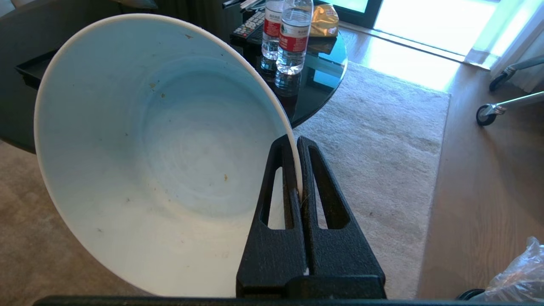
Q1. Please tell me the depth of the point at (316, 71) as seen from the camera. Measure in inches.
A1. It's about 26 in away.

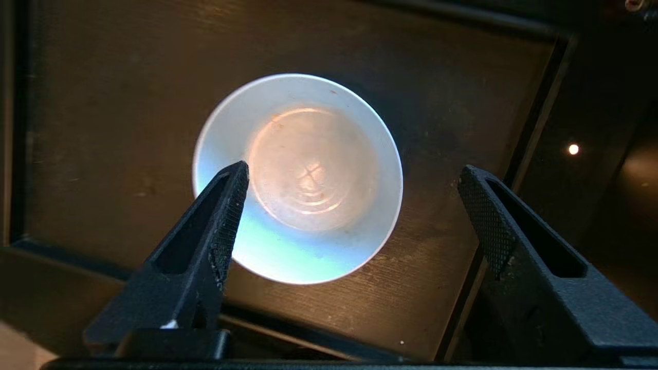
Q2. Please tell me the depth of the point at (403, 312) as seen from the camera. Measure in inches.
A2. It's about 9 in away.

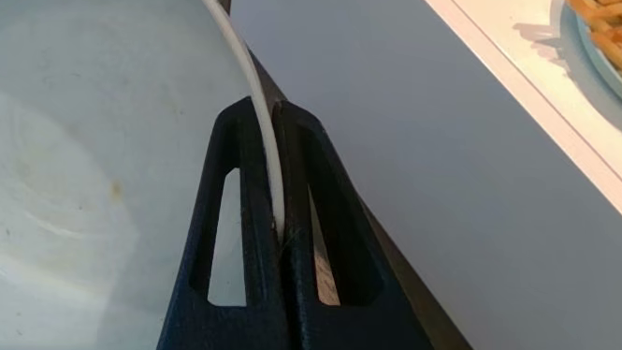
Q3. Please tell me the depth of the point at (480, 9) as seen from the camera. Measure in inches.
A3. It's about 18 in away.

